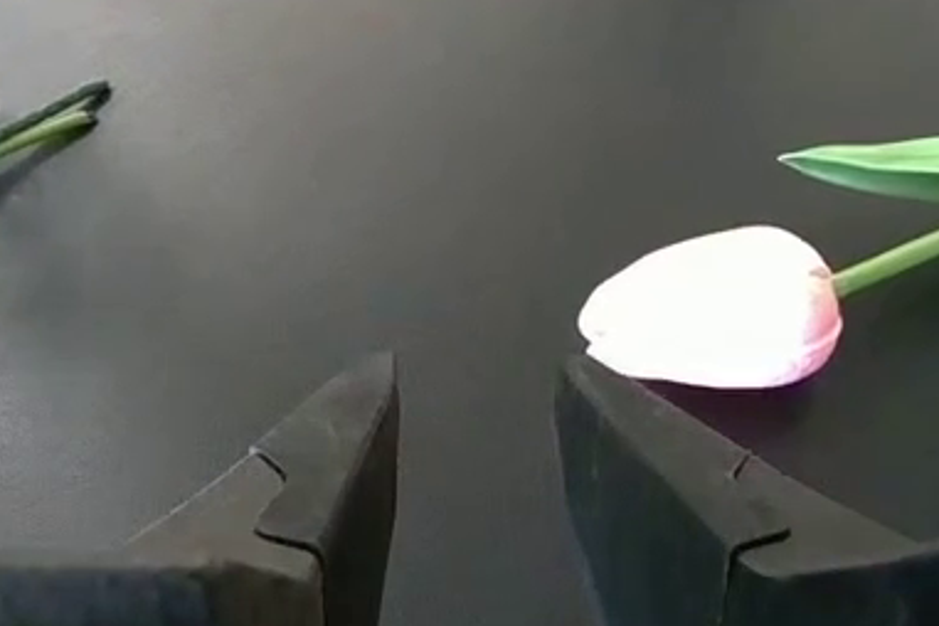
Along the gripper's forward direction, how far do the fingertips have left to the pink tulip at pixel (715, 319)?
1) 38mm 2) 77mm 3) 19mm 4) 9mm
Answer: 1
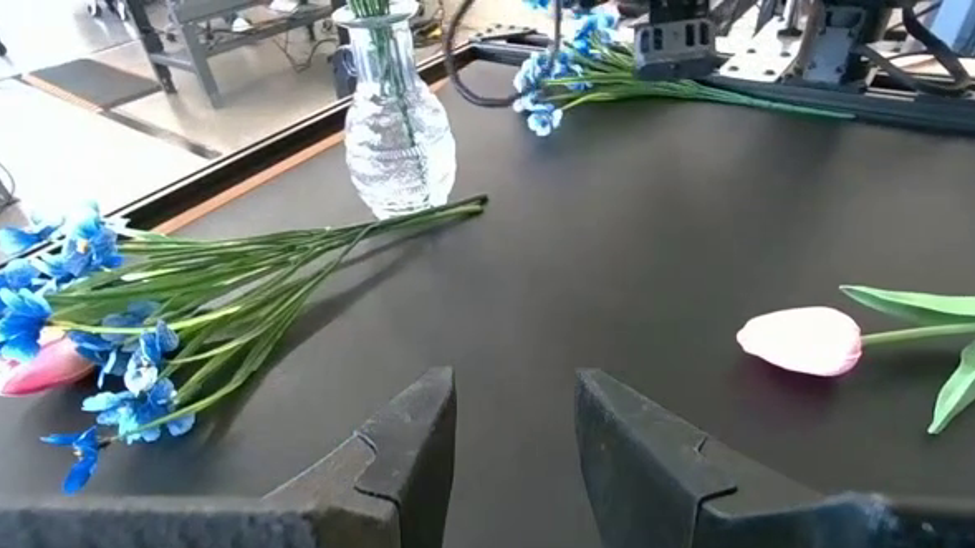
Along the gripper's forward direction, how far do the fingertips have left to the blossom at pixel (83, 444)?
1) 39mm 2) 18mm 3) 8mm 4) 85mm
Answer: 4
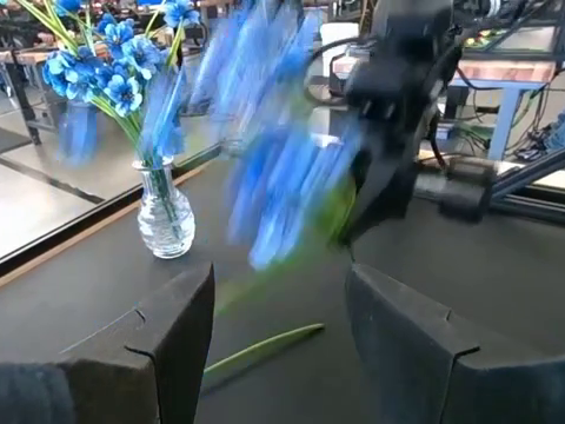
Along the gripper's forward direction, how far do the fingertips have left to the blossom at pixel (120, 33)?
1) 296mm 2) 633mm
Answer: 1
